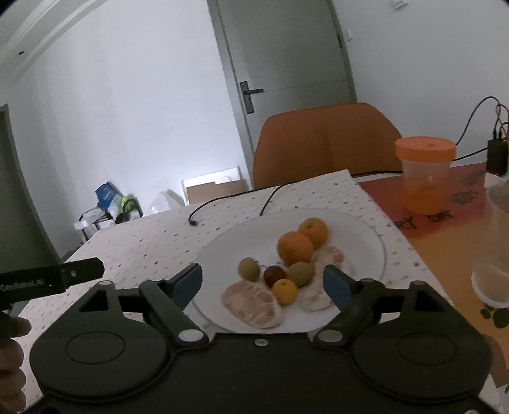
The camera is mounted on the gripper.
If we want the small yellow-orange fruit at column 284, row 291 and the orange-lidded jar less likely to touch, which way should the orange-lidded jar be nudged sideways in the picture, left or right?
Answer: right
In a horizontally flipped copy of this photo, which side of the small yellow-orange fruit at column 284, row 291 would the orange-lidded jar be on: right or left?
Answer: left
